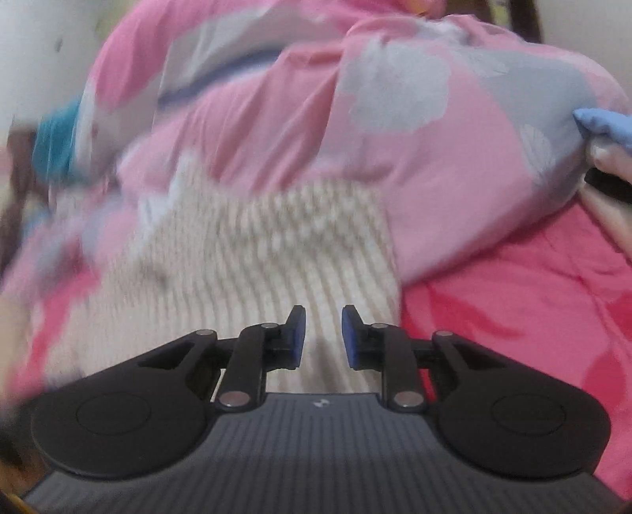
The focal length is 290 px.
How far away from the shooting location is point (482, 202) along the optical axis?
19.5cm

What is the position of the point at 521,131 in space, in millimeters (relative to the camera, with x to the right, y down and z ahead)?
(163, -96, 188)

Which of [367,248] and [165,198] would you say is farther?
[165,198]

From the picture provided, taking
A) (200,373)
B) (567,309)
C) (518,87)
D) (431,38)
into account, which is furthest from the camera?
(431,38)

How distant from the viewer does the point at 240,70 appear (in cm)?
32.2

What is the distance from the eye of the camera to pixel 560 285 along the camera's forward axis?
17.0 cm

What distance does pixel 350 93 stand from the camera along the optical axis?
224 mm

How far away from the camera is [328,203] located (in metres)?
0.223

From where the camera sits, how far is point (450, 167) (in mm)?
205

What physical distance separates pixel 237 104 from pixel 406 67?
165 mm

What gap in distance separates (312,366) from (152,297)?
7.37 inches

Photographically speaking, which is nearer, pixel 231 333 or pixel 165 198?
pixel 231 333

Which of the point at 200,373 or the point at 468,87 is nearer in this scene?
the point at 200,373

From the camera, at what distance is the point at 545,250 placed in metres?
0.197

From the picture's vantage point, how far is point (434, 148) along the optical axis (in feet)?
0.688

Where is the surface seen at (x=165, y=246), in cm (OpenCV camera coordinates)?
(-15.3, -0.3, 26.0)

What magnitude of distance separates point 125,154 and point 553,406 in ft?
1.831

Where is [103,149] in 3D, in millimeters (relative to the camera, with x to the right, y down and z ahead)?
(-436, -198, 445)

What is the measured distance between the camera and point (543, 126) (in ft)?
0.603

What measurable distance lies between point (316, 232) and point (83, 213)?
0.525 meters

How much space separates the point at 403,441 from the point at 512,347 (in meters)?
0.155

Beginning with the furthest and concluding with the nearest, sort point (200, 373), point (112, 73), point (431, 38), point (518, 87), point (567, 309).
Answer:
point (112, 73)
point (431, 38)
point (518, 87)
point (567, 309)
point (200, 373)

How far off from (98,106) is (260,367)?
596 mm
